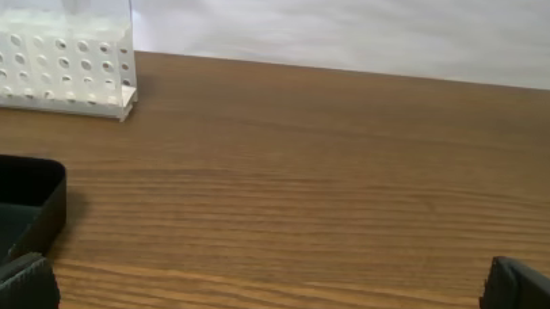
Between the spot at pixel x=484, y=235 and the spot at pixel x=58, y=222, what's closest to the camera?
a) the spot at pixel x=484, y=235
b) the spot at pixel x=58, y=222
b) the spot at pixel x=58, y=222
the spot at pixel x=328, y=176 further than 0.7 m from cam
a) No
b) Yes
a) No
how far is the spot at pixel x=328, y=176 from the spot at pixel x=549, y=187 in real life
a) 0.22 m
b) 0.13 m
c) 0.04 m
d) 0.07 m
a) 0.22 m
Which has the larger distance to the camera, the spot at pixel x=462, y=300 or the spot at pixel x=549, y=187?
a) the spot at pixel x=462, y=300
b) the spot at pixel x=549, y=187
b) the spot at pixel x=549, y=187
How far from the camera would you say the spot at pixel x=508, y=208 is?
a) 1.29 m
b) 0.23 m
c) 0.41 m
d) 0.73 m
c) 0.41 m
